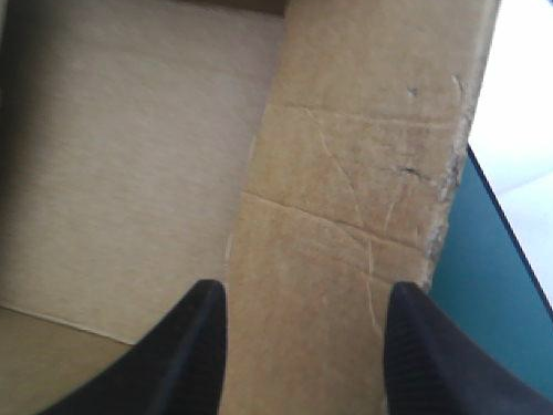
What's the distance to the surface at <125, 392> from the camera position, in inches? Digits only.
3.1

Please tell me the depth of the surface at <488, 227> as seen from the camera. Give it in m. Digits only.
0.255

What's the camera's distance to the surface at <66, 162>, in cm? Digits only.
30.4

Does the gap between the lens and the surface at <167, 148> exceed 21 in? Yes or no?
no

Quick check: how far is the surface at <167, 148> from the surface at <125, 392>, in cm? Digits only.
22.1

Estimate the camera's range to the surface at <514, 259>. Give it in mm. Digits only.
253

